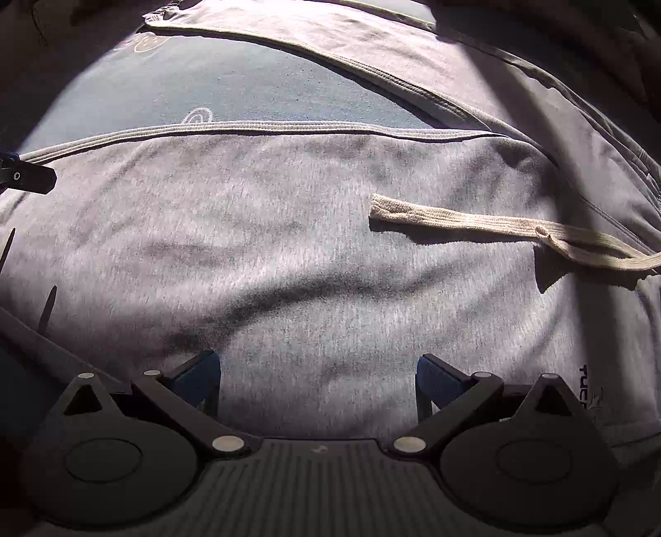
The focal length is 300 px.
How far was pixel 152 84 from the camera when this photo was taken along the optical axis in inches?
9.47

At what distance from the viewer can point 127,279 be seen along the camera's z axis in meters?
0.160

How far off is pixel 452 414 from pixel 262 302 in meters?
0.113

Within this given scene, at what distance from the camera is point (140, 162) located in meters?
0.192

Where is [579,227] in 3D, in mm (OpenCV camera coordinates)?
(213, -44, 182)

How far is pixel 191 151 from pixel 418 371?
8.02 inches

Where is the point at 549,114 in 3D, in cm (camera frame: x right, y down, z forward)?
(26.7, -19.4, 24.1)

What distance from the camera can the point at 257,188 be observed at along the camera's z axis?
0.186 m

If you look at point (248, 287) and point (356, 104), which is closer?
point (248, 287)

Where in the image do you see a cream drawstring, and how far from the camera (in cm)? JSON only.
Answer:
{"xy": [495, 227], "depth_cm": 17.4}

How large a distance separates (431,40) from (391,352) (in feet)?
1.312

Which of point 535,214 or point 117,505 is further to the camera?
point 535,214

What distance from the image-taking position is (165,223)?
0.571 feet

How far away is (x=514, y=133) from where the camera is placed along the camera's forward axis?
0.650 ft

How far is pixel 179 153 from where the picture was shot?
0.195 metres

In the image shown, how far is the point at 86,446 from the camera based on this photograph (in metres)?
0.043

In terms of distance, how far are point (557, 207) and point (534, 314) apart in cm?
10.1

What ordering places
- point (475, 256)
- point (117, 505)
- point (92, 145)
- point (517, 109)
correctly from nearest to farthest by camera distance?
1. point (117, 505)
2. point (475, 256)
3. point (92, 145)
4. point (517, 109)
